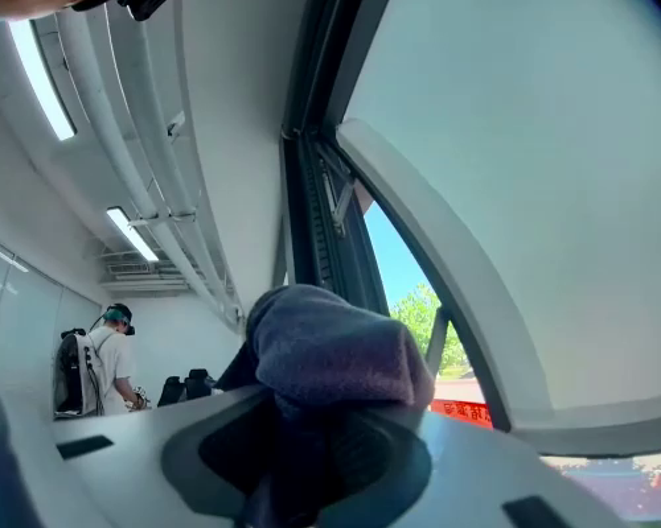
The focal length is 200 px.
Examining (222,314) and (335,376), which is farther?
(222,314)

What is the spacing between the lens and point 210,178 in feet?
1.988

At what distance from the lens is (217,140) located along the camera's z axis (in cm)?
49.9

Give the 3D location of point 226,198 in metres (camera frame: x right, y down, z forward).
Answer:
(-0.396, -0.264, 0.703)

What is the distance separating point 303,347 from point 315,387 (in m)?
0.017

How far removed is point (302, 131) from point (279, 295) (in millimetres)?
461

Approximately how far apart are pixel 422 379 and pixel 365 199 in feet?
1.251

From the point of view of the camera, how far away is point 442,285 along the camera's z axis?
1.099 feet

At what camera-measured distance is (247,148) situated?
1.816 ft

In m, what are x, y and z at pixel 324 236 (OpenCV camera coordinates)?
(-0.009, -0.042, 0.306)

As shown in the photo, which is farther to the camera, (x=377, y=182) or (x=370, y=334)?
(x=377, y=182)

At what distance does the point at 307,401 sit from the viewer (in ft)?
0.232

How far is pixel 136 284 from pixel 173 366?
165.5 cm

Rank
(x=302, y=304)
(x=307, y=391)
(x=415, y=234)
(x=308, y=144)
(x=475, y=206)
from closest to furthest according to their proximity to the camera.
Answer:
(x=307, y=391)
(x=302, y=304)
(x=475, y=206)
(x=415, y=234)
(x=308, y=144)

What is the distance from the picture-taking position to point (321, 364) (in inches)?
2.94

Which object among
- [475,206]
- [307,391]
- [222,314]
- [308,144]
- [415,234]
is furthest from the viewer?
[222,314]

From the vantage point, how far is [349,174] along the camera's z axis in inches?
16.53

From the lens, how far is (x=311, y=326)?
3.46 inches

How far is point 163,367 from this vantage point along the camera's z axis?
8.112ft

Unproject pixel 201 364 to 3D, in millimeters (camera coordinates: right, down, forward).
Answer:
(-2208, 1728, 2744)

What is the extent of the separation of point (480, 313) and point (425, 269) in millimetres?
122

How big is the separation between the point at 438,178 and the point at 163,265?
4119 millimetres

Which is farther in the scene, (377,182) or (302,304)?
(377,182)
